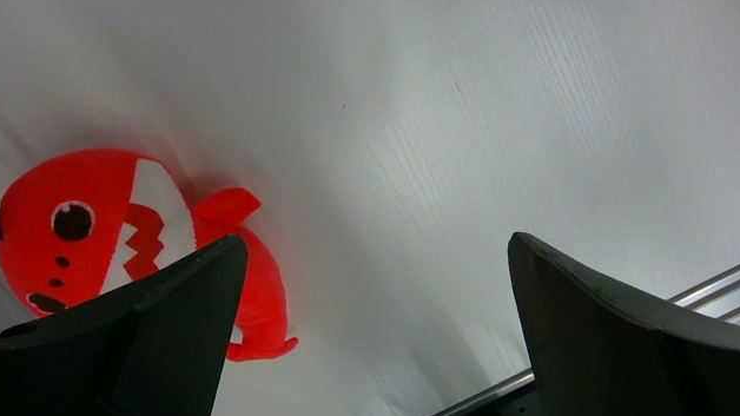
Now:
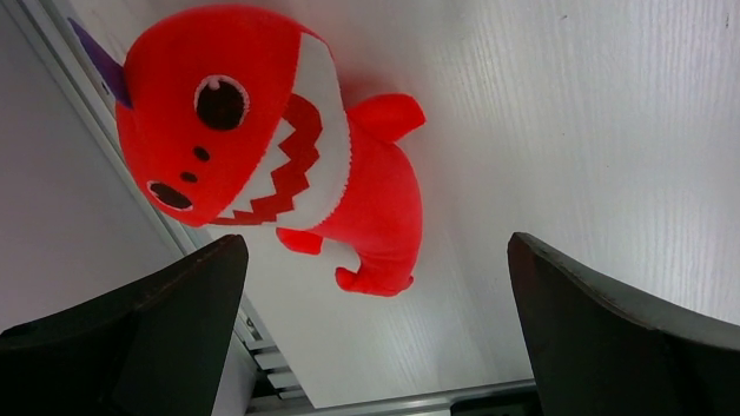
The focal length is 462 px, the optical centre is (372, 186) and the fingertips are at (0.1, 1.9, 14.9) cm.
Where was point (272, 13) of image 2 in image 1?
[115, 150]
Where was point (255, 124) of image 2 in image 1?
[102, 231]
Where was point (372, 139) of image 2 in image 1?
[217, 226]
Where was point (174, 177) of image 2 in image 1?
[45, 285]
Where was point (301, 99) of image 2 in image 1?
[139, 206]
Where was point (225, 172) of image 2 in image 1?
[84, 273]
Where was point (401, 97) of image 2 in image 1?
[233, 190]
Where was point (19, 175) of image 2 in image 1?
out of view
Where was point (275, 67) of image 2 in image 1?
[114, 187]
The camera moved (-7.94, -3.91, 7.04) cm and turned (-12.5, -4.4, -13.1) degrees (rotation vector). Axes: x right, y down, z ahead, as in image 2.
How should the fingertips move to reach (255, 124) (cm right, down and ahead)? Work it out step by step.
Same point in image 1: (102, 231)
Lens distortion: small
Without the rotation = (102, 231) rotated by (12.5, 4.4, 13.1) degrees = (152, 74)
Parallax in x = 152 − 255 = -103 px
Pixels from centre = 152 − 372 = -220 px
Depth = (focal length × move right − pixels from centre × move ahead) ÷ parallax = (462 × (-7.94) − (-220) × 7.04) ÷ (-103) = (-3668.28 − (-1548.8)) ÷ (-103) = -2119.48 ÷ (-103) = 20.6 cm
Right of the camera = (x − centre x) × depth ÷ focal length = (255 − 372) × 20.6 ÷ 462 = -5.2 cm
Down from the camera = (y − centre y) × depth ÷ focal length = (124 − 186) × 20.6 ÷ 462 = -2.8 cm
Offset = (right, down, depth) − fingertips = (-5.2, -2.8, 20.6) − (0.1, 1.9, 14.9) = (-5.3, -4.7, 5.7) cm
Between the fingers? no
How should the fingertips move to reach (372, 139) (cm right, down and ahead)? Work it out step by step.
Same point in image 1: (217, 226)
Lens distortion: small
Without the rotation = (217, 226) rotated by (12.5, 4.4, 13.1) degrees = (260, 94)
Parallax in x = 260 − 372 = -112 px
Pixels from centre = 260 − 372 = -112 px
Depth = (focal length × move right − pixels from centre × move ahead) ÷ parallax = (462 × (-7.94) − (-112) × 7.04) ÷ (-112) = (-3668.28 − (-788.48)) ÷ (-112) = -2879.8 ÷ (-112) = 25.7 cm
Right of the camera = (x − centre x) × depth ÷ focal length = (372 − 372) × 25.7 ÷ 462 = 0.0 cm
Down from the camera = (y − centre y) × depth ÷ focal length = (139 − 186) × 25.7 ÷ 462 = -2.6 cm
Offset = (right, down, depth) − fingertips = (0.0, -2.6, 25.7) − (0.1, 1.9, 14.9) = (-0.1, -4.5, 10.8) cm
Between the fingers? no
